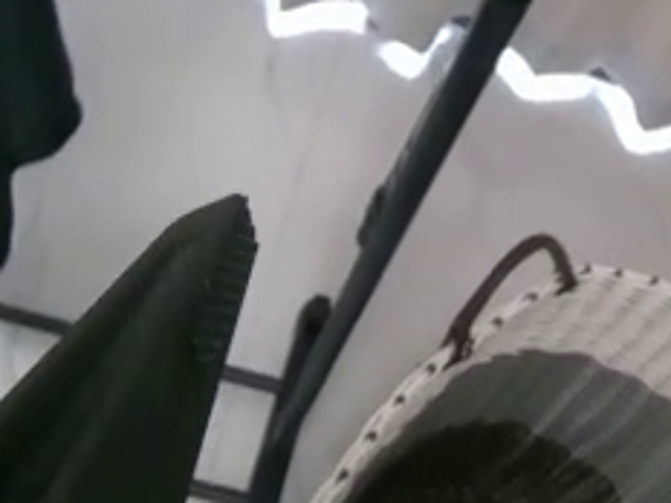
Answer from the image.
Find the distance between the point at (631, 56) and the camera. Roughly is fine. -> 1.4 meters
What's the distance to the point at (183, 82) from the camera position? Roughly is fine. -> 1.3 meters
What's the as-the-crow-flies distance from the point at (183, 82) to the point at (215, 472)? Roughly is fine. -> 0.5 meters
So how far away from us is the point at (128, 56) in this picture? Roughly is fine. -> 1.3 meters
